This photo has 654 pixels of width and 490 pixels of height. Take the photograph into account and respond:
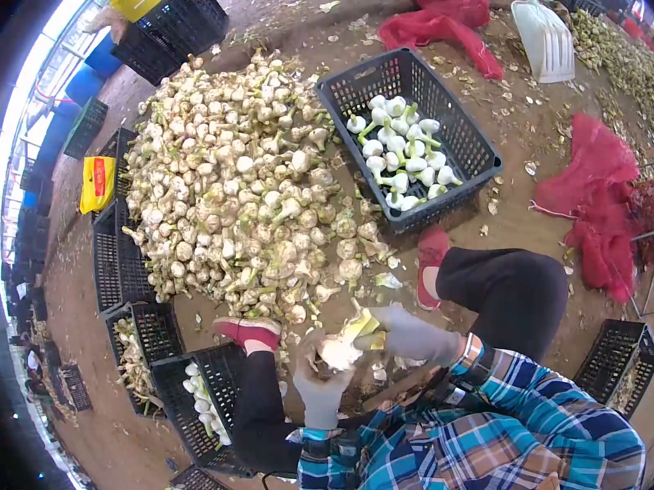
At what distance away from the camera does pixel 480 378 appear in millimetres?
267

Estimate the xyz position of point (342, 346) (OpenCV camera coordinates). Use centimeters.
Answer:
(1.9, 13.9, 32.2)

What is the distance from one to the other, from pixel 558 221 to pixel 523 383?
693 millimetres

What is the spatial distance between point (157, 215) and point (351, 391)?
2.839 ft

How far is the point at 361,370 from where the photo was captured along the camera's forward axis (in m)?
0.69

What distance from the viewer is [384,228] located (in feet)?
2.35

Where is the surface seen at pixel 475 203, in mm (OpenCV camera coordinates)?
(443, -128, 657)

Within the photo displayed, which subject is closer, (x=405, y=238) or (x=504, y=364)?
(x=504, y=364)

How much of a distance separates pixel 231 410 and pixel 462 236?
2.909 ft

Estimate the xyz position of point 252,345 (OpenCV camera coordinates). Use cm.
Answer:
(-22.8, 29.7, 68.4)

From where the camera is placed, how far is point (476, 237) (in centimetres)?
64.8

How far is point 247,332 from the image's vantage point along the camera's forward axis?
0.72 metres

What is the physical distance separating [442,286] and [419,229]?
0.21m

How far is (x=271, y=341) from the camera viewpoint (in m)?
0.72

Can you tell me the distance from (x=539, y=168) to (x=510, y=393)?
0.77m

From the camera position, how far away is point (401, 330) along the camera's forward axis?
304 millimetres

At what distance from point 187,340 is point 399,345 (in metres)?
0.94

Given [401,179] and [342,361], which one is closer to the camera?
[342,361]

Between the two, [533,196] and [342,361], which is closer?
[342,361]

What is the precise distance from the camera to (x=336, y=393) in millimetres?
311

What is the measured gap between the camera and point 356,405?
2.171 ft
